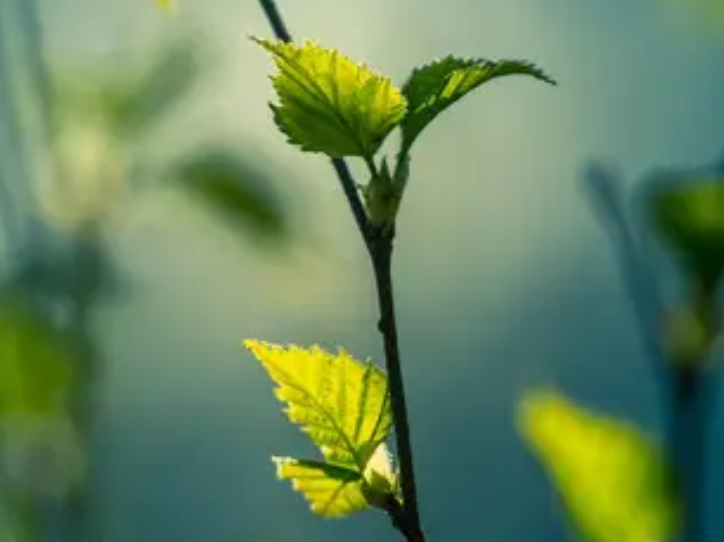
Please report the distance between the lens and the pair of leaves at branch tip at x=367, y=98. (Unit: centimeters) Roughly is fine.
28
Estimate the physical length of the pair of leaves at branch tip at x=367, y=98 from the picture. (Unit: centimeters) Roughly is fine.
3
